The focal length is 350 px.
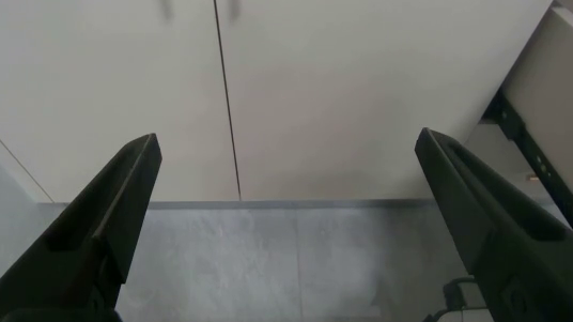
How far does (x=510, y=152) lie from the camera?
620mm

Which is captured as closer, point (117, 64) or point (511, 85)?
point (117, 64)

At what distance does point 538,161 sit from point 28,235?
88.4cm

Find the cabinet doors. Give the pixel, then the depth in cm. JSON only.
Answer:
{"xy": [352, 69], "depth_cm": 48.1}

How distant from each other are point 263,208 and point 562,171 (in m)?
0.55

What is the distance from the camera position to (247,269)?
72.2 cm

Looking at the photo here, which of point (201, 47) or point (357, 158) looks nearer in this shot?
point (201, 47)

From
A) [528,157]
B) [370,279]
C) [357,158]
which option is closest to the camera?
[528,157]

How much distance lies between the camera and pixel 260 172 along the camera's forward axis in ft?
2.11

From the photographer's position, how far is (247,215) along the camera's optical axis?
0.80 meters

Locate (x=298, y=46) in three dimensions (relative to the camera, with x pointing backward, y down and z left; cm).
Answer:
(-44.8, -14.8, -1.4)

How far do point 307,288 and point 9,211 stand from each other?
1.928ft

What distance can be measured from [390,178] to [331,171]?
11.8cm

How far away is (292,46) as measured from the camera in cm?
44.8

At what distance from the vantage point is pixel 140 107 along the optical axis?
1.663 feet

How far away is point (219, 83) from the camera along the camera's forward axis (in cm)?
48.4

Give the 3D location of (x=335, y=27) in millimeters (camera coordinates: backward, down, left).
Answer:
(-431, -165, -58)

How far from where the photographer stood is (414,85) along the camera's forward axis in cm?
51.0
